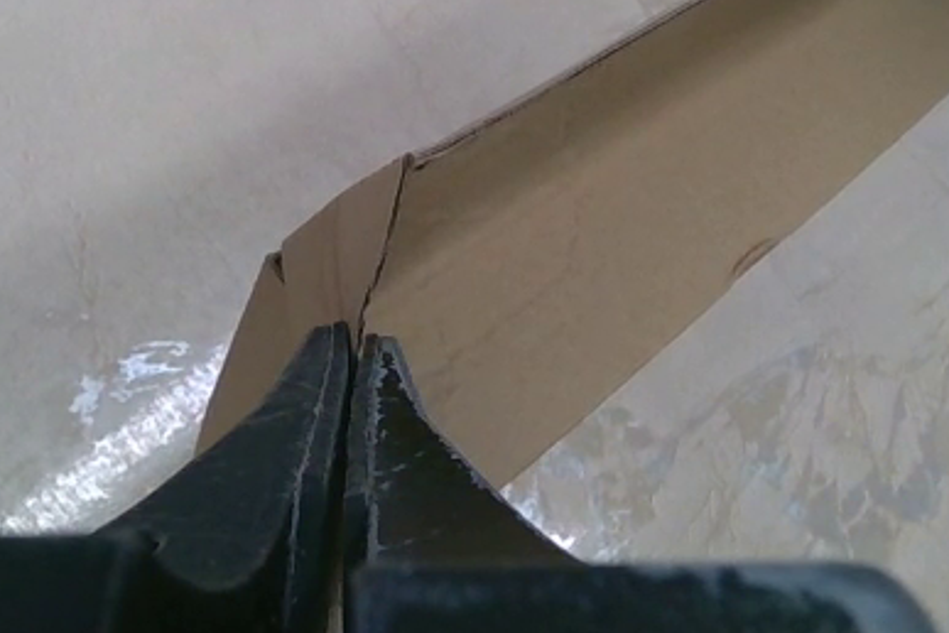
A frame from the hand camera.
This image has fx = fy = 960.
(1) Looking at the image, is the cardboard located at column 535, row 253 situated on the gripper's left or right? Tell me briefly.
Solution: Right.
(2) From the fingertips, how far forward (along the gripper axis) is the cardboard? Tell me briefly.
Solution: Estimated 0.040m.
